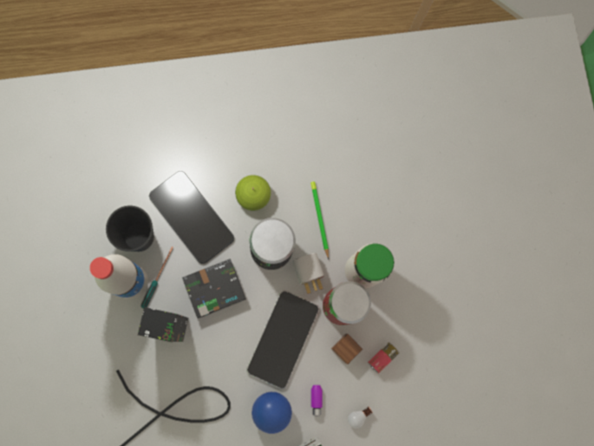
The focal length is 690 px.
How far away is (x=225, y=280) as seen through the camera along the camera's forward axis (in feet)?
3.811

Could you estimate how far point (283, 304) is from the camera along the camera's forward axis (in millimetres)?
1181

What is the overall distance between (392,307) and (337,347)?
12.6 cm

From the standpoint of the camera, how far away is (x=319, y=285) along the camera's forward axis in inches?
46.66

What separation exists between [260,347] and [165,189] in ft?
1.053

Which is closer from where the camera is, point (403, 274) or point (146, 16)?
point (403, 274)

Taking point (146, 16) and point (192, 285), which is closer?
point (192, 285)

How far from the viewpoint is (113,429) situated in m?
1.138

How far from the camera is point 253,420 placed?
1112 mm

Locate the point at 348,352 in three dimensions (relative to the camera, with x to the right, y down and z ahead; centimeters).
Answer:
(8.5, 21.6, 114.6)

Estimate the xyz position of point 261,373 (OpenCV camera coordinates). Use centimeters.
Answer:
(-6.0, 25.4, 116.0)

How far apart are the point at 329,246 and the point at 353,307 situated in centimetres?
16.7

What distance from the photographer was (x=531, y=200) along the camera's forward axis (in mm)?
1246

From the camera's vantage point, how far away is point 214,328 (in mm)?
1176

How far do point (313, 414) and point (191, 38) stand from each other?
1454mm

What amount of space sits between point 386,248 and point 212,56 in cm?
49.0

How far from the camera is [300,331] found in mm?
1175

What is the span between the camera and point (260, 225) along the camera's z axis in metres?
1.099

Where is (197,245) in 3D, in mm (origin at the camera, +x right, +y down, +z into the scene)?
(-173, 40, 1190)

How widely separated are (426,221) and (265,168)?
301 mm
